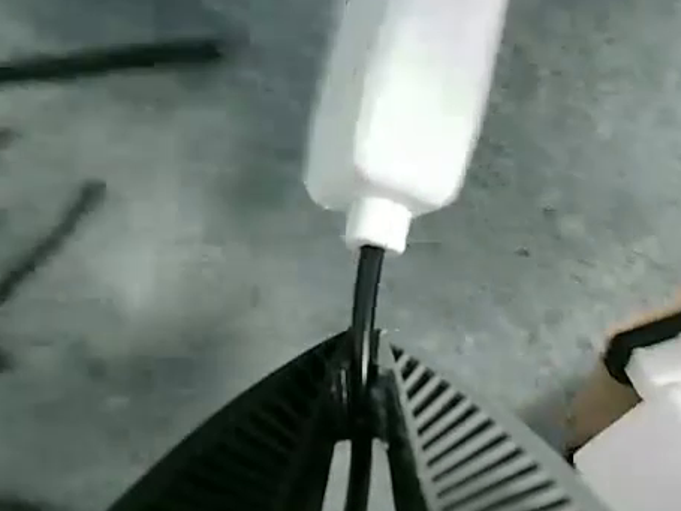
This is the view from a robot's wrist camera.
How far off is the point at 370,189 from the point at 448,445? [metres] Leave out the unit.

0.050

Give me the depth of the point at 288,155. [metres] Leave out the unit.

0.189

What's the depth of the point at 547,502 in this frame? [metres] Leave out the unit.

0.084

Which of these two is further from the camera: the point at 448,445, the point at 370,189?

point at 370,189

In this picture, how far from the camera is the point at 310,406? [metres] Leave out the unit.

0.111

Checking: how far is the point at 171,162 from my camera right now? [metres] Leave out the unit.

0.191

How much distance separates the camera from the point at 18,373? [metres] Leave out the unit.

0.225

